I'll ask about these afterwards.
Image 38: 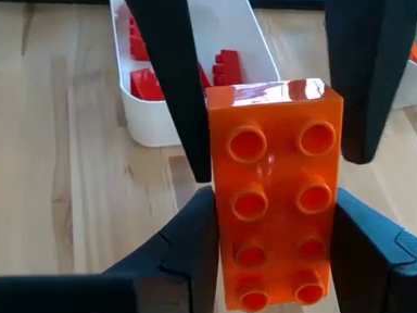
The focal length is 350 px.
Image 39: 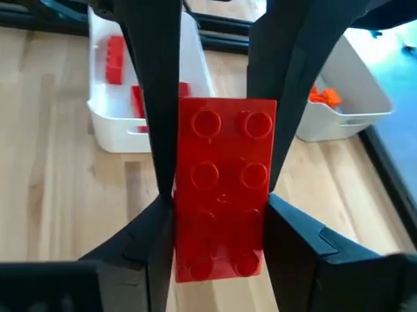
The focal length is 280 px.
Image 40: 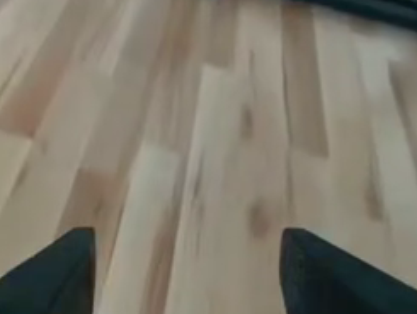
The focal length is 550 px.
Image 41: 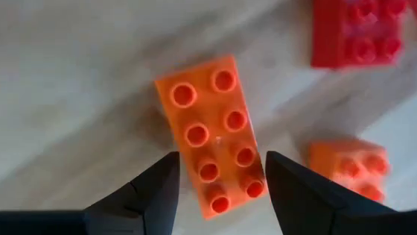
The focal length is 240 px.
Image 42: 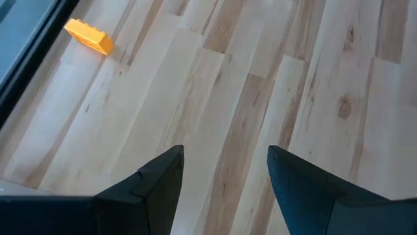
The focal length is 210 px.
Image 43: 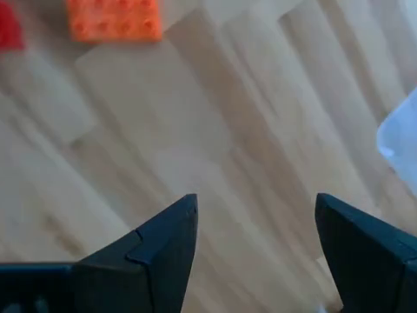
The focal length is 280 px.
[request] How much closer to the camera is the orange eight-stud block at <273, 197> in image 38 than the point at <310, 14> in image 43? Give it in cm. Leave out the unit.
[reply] 16.1
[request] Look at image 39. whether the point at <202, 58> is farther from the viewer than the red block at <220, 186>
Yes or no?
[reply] Yes.
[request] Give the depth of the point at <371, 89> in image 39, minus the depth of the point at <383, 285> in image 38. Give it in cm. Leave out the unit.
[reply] 41.7
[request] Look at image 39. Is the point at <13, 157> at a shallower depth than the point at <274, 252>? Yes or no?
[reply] No.
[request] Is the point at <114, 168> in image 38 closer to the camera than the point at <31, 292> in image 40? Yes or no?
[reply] No.
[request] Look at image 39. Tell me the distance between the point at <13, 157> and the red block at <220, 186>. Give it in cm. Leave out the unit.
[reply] 30.7
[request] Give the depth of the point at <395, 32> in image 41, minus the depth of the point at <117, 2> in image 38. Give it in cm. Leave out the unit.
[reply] -27.6
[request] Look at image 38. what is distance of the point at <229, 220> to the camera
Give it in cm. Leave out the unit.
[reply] 9.1
